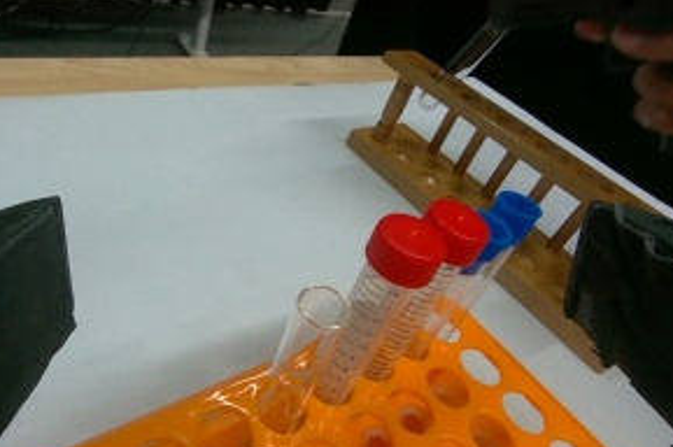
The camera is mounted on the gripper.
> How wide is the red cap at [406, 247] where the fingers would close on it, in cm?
Around 2.0 cm, I'd say.
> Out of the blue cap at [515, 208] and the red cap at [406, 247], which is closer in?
It looks like the red cap is nearer.
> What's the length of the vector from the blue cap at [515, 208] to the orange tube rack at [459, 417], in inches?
Somewhere around 3.1 in.
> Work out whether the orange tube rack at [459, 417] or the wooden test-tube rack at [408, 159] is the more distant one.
The wooden test-tube rack is the more distant one.
